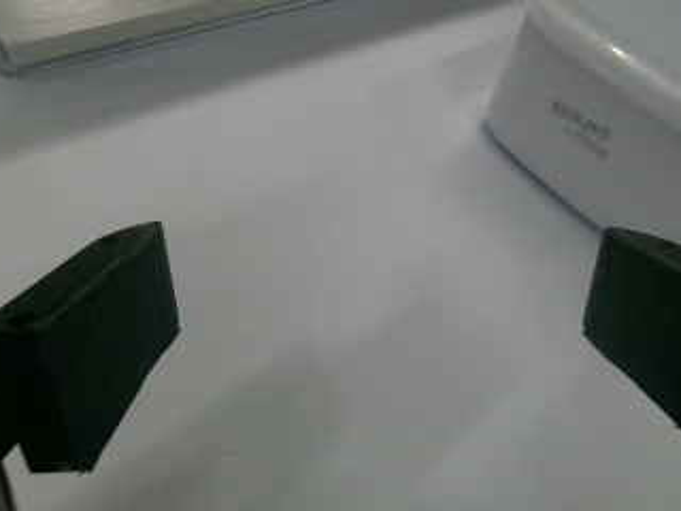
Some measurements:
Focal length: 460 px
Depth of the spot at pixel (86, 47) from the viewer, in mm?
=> 202
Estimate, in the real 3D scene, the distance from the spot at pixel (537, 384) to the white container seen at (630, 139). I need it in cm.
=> 8.9
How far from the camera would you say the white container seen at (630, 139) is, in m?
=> 0.154
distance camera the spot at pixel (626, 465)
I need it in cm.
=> 14.1
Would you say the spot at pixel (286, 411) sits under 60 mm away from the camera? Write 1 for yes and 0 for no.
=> 0
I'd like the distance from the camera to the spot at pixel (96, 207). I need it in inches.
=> 6.6
